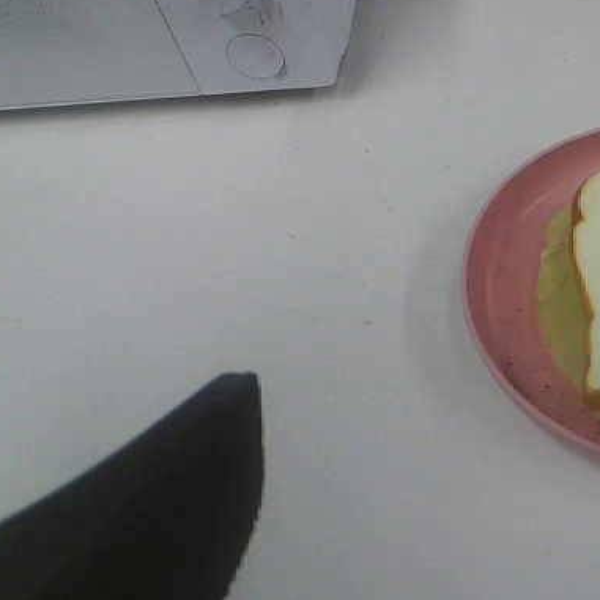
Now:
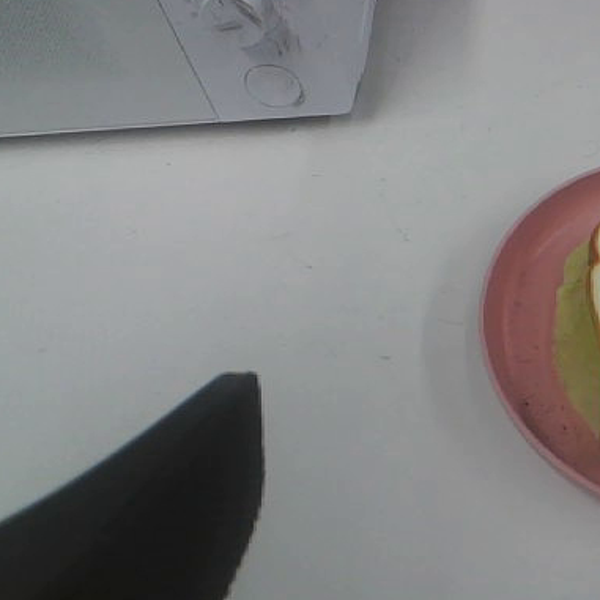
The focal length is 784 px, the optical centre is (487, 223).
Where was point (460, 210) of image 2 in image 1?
[444, 178]
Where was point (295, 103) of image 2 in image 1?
[277, 74]
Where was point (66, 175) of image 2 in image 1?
[48, 149]
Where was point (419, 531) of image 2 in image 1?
[401, 489]
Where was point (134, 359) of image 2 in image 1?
[114, 327]
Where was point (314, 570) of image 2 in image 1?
[294, 529]
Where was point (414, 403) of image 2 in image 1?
[397, 366]
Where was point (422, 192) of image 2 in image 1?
[406, 162]
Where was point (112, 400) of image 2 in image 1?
[91, 367]
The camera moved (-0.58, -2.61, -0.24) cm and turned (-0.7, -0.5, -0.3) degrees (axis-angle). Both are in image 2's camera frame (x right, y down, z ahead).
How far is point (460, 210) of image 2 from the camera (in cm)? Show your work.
Same point in image 1: (444, 178)
Lens distortion: small
Without the rotation = (444, 178) rotated by (0.7, 0.5, 0.3) degrees = (451, 168)
Shift in y = 168 − 210 = -42 px
Pixels from centre = 168 − 223 = -55 px
Depth = (focal length × move down − pixels from centre × move ahead) / shift = (784 × (-2.61) − (-55) × (-0.24)) / (-42) = (-2046.24 − 13.2) / (-42) = -2059.44 / (-42) = 49.0 cm
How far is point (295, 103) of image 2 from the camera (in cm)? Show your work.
Same point in image 1: (277, 74)
Lens distortion: small
Without the rotation = (277, 74) rotated by (0.7, 0.5, 0.3) degrees = (285, 63)
Shift in y = 63 − 103 = -40 px
Pixels from centre = 63 − 223 = -160 px
Depth = (focal length × move down − pixels from centre × move ahead) / shift = (784 × (-2.61) − (-160) × (-0.24)) / (-40) = (-2046.24 − 38.4) / (-40) = -2084.64 / (-40) = 52.1 cm
